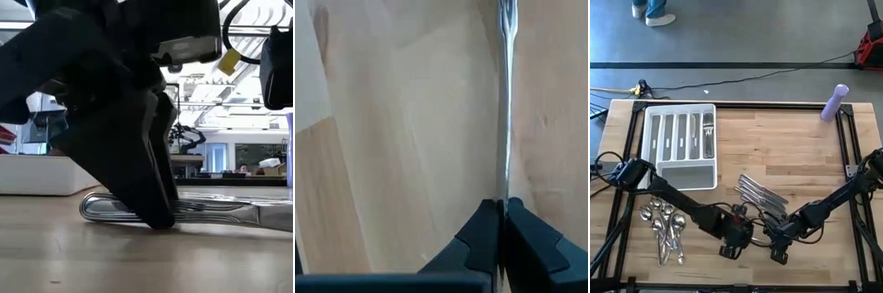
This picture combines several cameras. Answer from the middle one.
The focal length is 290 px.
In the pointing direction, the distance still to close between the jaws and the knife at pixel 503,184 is 1.1 centimetres.
